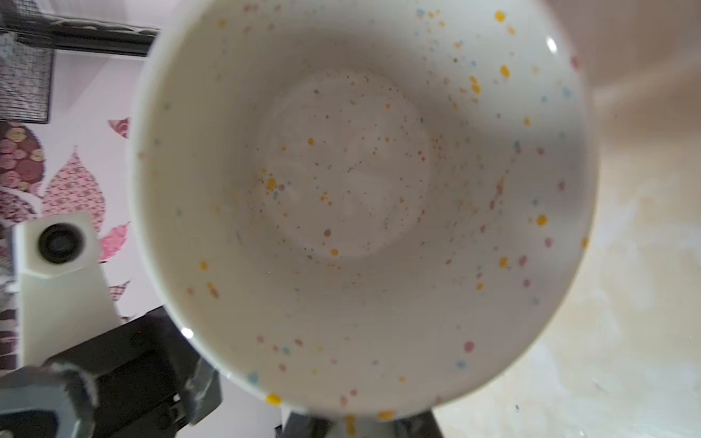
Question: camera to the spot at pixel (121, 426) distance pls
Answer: 205 mm.

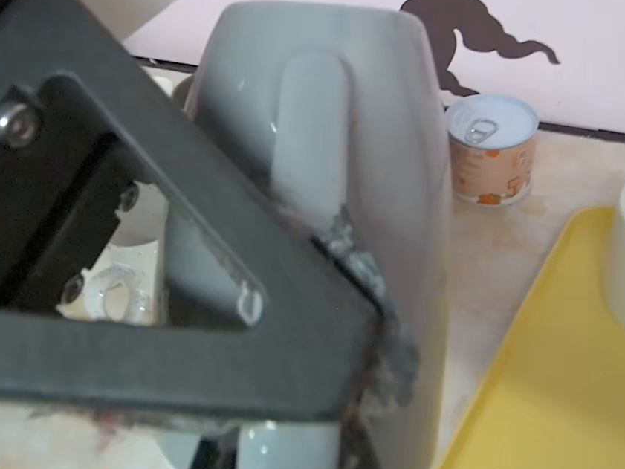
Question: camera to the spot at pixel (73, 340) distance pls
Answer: 69 mm.

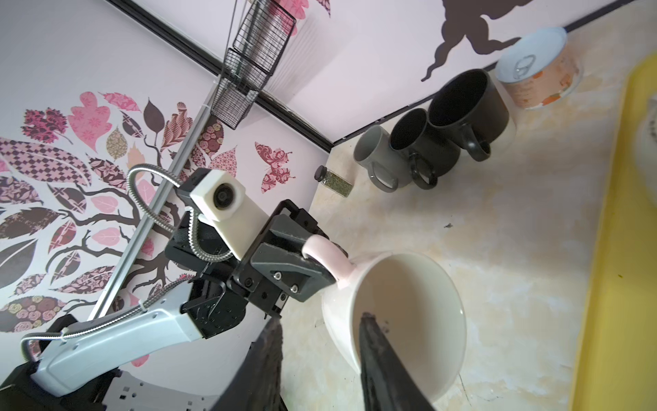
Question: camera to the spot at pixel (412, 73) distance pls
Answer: 553 mm.

